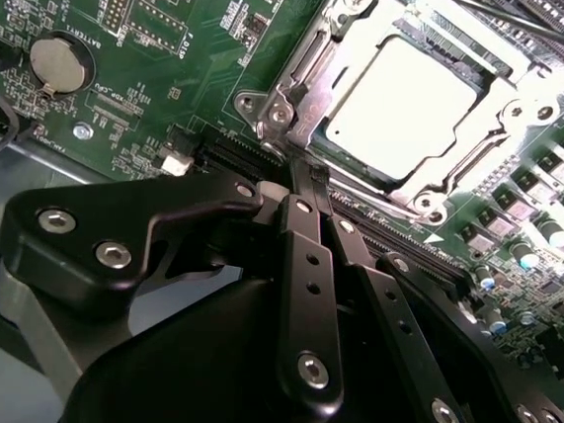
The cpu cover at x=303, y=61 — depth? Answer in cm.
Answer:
approximately 13.2 centimetres
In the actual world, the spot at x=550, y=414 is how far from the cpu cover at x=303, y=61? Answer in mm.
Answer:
approximately 116 millimetres
